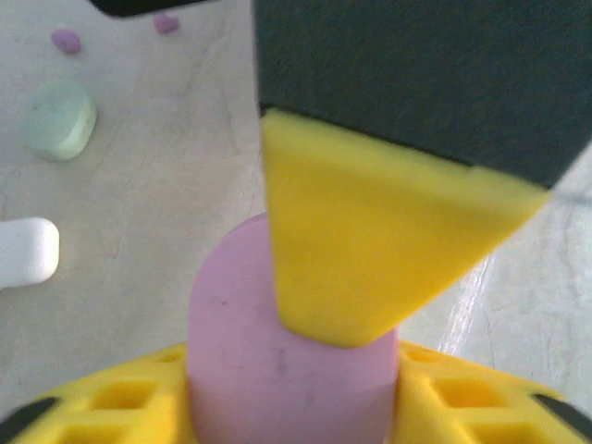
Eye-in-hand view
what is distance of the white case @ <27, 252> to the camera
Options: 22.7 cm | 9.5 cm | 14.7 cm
22.7 cm

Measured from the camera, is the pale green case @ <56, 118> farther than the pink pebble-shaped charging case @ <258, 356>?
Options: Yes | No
Yes

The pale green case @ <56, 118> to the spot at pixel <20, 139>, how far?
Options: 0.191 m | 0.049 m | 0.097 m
0.049 m

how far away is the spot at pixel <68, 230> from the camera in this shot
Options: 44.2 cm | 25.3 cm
25.3 cm

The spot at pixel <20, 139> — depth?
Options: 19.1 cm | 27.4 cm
27.4 cm

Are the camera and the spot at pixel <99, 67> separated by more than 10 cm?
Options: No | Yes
Yes

